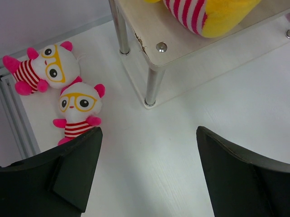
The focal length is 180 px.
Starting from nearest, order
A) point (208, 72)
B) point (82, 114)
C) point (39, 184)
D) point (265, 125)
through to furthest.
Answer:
point (39, 184), point (82, 114), point (208, 72), point (265, 125)

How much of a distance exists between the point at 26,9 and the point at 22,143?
1.213ft

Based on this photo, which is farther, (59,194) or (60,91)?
(60,91)

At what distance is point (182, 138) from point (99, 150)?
0.408 meters

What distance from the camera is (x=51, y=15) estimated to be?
495 mm

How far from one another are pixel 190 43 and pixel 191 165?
1.308 ft

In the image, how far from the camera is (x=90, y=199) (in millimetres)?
484

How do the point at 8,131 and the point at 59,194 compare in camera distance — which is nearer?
the point at 59,194

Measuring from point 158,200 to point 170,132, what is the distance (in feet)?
0.633

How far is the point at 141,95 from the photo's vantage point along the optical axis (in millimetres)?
474

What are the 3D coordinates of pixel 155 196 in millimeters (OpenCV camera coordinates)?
(23, 244, 490)

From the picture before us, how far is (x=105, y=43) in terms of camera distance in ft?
1.844

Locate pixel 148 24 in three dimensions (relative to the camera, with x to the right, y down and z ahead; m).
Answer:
(0.001, -0.094, 0.197)

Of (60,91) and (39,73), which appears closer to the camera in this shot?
(39,73)

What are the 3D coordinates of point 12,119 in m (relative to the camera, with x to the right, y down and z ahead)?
(-0.409, 0.033, 0.533)

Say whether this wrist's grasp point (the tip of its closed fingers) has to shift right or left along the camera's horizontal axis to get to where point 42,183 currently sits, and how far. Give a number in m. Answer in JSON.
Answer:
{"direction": "left", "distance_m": 0.042}

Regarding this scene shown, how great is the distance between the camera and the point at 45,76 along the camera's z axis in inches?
18.58

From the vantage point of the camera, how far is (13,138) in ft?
1.702

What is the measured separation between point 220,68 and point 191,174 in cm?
31.3

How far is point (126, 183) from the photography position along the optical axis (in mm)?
494

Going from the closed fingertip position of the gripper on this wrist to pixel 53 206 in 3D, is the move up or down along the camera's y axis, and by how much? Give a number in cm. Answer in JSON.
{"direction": "down", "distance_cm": 2.4}

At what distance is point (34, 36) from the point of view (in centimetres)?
53.3

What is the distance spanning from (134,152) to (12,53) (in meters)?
0.493

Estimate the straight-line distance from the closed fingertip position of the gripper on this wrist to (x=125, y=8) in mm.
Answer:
145

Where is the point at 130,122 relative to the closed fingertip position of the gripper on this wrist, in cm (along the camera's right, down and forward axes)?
(-5.0, 2.2, 37.4)

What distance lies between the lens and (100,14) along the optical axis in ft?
1.882

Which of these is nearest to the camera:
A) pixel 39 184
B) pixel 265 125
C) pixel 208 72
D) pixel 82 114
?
pixel 39 184
